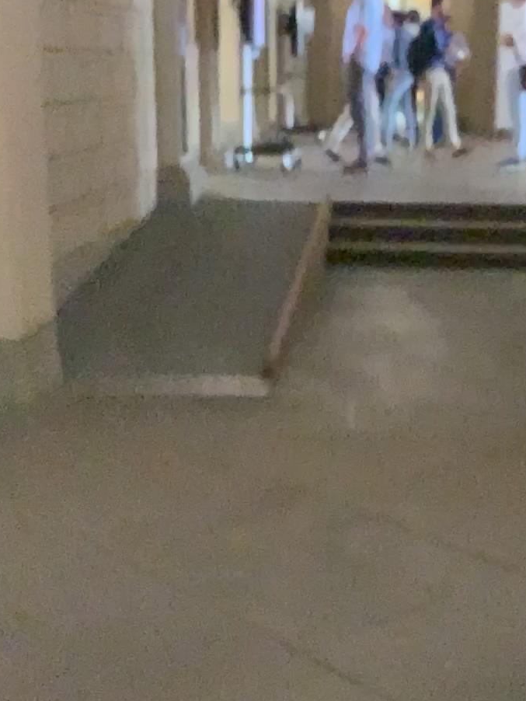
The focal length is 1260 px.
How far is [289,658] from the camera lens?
3153mm

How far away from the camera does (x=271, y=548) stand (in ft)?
12.7

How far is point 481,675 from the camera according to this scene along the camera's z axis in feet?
9.97

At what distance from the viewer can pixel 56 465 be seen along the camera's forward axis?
15.2 ft

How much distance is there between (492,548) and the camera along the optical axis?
3.84m
